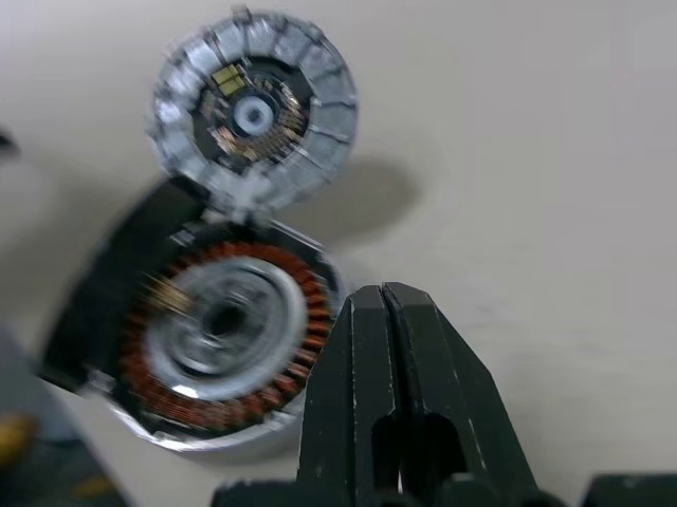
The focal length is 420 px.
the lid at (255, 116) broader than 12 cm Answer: No
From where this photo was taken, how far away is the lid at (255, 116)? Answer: 18.0 cm
